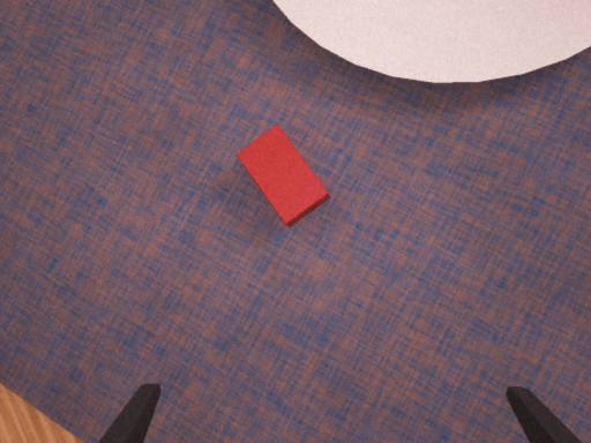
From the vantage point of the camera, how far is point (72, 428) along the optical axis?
19.1cm

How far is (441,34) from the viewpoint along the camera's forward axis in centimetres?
17.1

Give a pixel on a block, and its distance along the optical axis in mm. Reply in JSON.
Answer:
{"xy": [283, 175], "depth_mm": 170}

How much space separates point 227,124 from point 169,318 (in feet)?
0.367

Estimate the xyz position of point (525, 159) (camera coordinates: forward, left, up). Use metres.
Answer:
(0.172, -0.114, 0.030)

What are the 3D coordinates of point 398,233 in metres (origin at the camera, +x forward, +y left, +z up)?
(0.177, -0.052, -0.006)

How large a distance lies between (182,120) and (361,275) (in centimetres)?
13.1

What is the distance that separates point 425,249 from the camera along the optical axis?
0.174 m

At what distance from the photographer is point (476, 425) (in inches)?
6.48

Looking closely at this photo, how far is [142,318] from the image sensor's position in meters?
0.191

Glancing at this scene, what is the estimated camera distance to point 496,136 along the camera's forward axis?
174 mm

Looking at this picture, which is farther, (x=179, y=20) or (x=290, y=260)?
(x=179, y=20)

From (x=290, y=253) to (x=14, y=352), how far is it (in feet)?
0.556

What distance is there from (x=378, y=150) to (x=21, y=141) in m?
0.211

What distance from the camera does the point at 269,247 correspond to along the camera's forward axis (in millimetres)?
185

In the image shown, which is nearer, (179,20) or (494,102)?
(494,102)

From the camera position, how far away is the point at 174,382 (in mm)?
186
